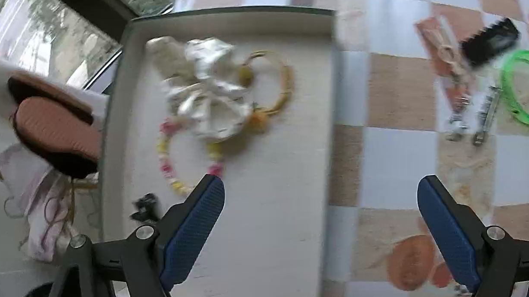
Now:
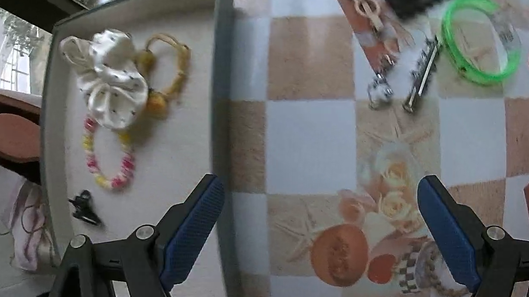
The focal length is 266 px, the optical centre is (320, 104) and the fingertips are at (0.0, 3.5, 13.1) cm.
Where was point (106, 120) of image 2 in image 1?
[202, 128]
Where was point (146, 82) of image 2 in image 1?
[248, 96]
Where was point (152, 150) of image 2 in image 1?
[246, 162]
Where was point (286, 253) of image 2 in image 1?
[366, 260]
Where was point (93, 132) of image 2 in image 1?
[170, 137]
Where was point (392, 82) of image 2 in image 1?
[465, 120]
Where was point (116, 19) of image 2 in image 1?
[209, 28]
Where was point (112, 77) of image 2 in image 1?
[217, 87]
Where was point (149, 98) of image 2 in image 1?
[253, 112]
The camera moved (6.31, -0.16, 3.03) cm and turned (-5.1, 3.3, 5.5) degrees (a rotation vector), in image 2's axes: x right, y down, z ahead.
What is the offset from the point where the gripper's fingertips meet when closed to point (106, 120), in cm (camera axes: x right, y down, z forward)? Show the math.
In image 1: (202, 128)
Lens distortion: too large to triangulate
Depth ≈ 15.2 cm
Right of the camera ≈ -16.1 cm
Down from the camera ≈ 1.2 cm
Offset = (right, down, depth) − fingertips = (-16.1, 1.2, 15.2) − (0.0, 3.5, 13.1) = (-16.1, -2.3, 2.1) cm
Would closing now pinch that exact spot? no
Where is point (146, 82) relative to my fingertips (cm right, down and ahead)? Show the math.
In image 1: (248, 96)
Lens distortion: too large to triangulate
Depth ≈ 17.5 cm
Right of the camera ≈ -13.6 cm
Down from the camera ≈ -1.7 cm
Offset = (right, down, depth) − fingertips = (-13.6, -1.7, 17.5) − (0.0, 3.5, 13.1) = (-13.6, -5.2, 4.4) cm
Would closing now pinch that exact spot? no
